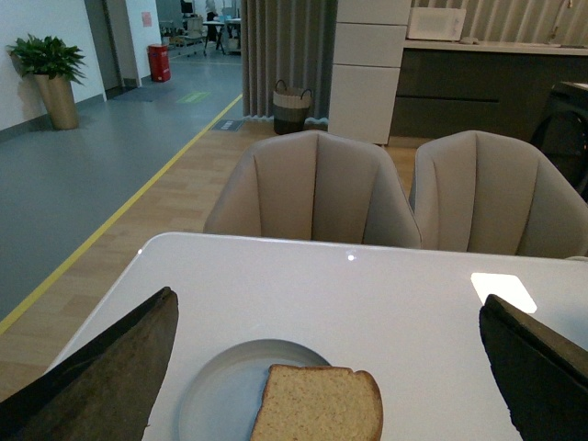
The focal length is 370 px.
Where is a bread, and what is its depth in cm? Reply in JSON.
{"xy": [323, 403], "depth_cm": 41.1}
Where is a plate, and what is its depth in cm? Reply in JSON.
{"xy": [221, 403], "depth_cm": 43.9}
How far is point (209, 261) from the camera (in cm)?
72.3
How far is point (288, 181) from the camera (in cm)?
84.7
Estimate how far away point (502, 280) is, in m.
0.680
